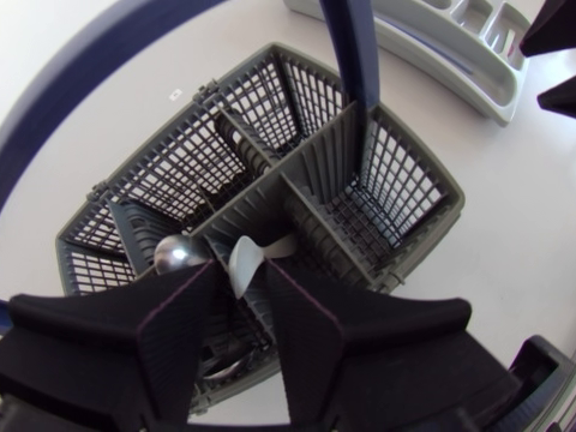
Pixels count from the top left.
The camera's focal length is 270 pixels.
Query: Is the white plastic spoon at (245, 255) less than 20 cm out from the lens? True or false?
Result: true
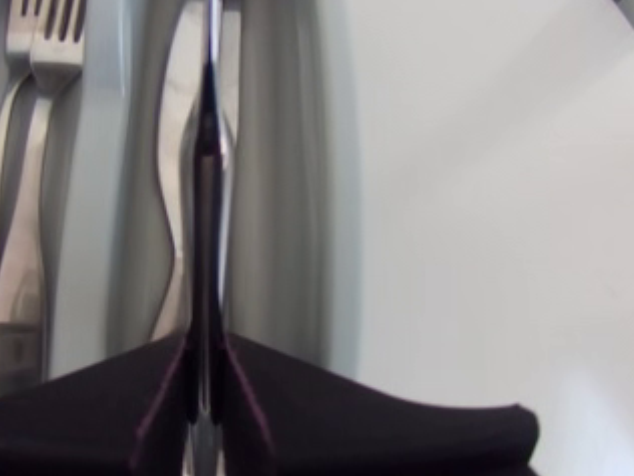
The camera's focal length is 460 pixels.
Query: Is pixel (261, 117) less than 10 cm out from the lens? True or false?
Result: false
